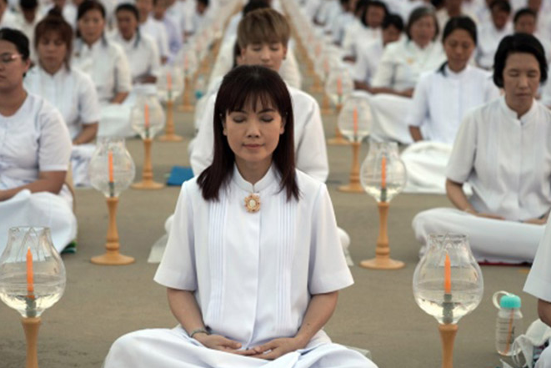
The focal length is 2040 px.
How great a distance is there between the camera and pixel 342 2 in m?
28.9

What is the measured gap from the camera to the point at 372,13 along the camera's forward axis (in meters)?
20.4

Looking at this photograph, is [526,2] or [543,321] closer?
[543,321]

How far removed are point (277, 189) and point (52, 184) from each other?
3603 millimetres

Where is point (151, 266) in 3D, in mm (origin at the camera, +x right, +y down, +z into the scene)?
(-566, 376, 9296)

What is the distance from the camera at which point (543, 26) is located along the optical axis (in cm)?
2392

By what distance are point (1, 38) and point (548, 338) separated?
3323 millimetres

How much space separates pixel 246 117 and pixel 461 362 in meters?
1.54

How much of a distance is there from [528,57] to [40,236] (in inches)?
126

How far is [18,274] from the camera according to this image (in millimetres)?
5857

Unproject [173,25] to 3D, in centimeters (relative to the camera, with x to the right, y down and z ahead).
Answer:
(-120, -187, 2407)

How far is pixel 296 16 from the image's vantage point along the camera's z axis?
120ft

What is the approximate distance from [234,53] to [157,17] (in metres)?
13.5

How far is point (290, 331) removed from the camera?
6066mm

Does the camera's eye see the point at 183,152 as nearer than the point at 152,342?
No

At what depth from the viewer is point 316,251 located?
611 centimetres

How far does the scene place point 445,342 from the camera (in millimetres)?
5900

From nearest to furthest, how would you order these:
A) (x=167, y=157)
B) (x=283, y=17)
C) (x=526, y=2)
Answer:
(x=283, y=17) → (x=167, y=157) → (x=526, y=2)

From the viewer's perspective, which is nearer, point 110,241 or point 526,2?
point 110,241

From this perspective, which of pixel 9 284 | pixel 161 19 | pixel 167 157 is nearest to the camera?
pixel 9 284

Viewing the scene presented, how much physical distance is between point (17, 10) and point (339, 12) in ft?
15.6

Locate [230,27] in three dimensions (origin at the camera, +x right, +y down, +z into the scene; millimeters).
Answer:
(-462, -1610, 20976)

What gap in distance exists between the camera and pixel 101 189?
940cm
